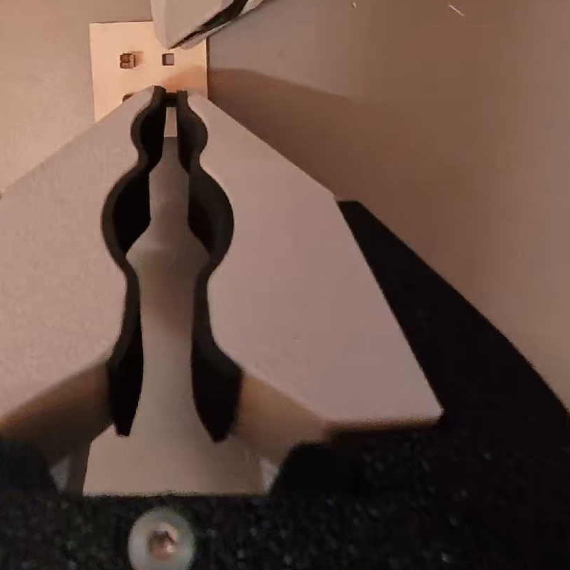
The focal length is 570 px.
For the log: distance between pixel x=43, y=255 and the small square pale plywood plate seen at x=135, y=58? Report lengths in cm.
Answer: 8.3 cm.
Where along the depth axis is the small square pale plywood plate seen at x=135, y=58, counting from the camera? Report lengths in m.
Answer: 0.141 m.
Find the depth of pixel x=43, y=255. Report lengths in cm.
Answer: 8.1 cm.
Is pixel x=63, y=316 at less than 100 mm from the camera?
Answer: Yes.
